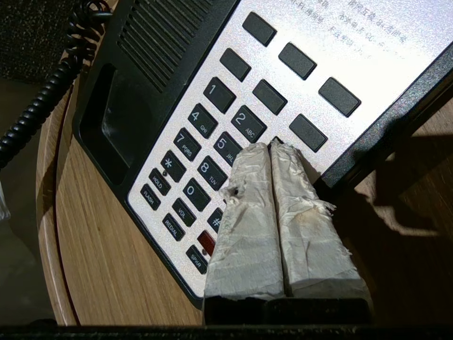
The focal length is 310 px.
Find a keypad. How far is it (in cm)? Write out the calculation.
Position in the image: (246, 122)
Edges: (237, 113), (260, 136)
Apparent size = sqrt((260 - 237)^2 + (136 - 113)^2) = 33 px
Actual size ≈ 1.5 cm
Depth = focal length * actual size / apparent size = 310 * 1.5 / 33 = 14.1 cm
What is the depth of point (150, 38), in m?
0.154
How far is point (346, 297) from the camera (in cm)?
6.7
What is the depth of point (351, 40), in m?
0.106
